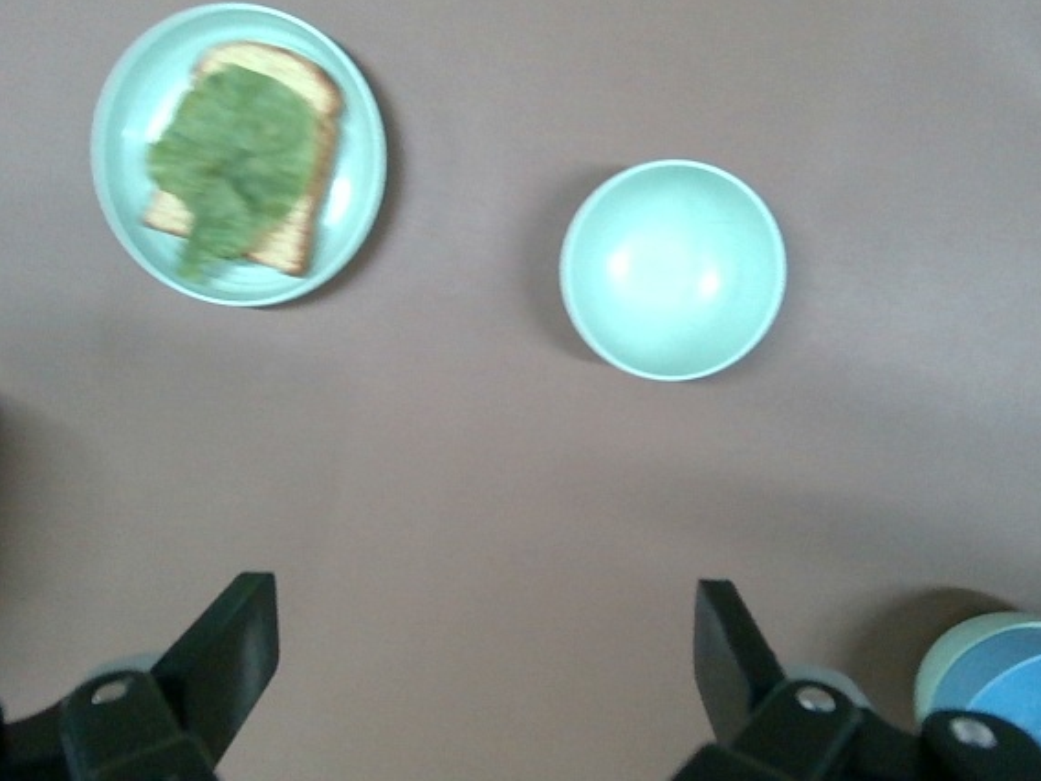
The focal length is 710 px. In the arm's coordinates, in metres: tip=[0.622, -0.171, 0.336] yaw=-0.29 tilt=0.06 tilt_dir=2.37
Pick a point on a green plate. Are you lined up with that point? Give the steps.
Green plate: at (352, 85)
Going straight down, the gripper lands at: (541, 406)
Offset right in the image ≈ -0.121 m
Offset up in the image ≈ 0.222 m
Image right, in the arm's axes = (cos(yaw), sin(yaw)) = (cos(-0.29), sin(-0.29)) = (0.958, -0.286)
Image up, in the arm's axes = (-sin(yaw), cos(yaw)) = (0.286, 0.958)
Move = offset right × image right + offset up × image up = -0.121 × (0.958, -0.286) + 0.222 × (0.286, 0.958) = (-0.052, 0.247) m
Goal = tip + move = (0.622, -0.171) + (-0.052, 0.247) = (0.570, 0.076) m
Distance to move = √((-0.052)² + 0.247²) = 0.252 m
Lined up (within 0.02 m)? 0.252 ≥ 0.02, so no
